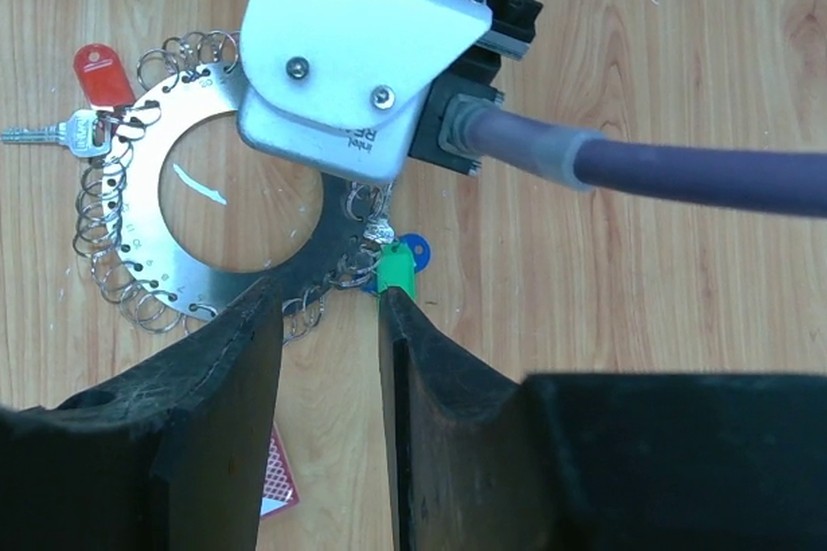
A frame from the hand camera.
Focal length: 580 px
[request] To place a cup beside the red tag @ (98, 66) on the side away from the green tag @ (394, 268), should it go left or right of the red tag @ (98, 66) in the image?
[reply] left
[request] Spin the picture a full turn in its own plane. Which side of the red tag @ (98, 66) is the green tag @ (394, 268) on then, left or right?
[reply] right
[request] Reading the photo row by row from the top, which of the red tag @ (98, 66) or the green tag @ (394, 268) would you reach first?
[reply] the red tag
